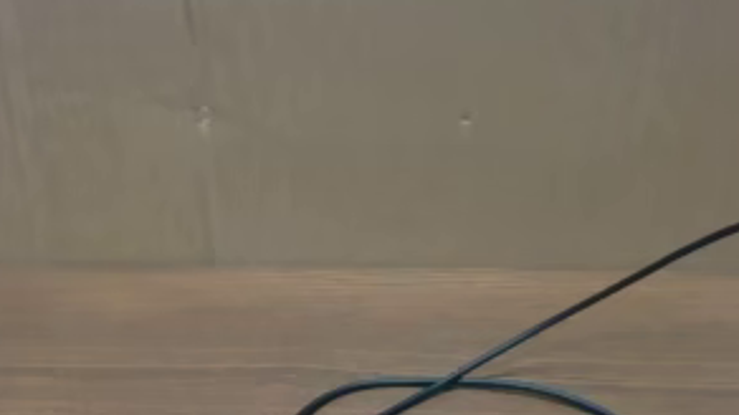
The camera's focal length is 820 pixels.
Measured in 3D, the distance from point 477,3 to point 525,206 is 6 inches.
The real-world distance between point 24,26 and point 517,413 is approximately 17 inches.
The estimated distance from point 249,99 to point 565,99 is 9 inches.
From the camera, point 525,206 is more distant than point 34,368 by 4 inches.
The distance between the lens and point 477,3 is 22 inches.
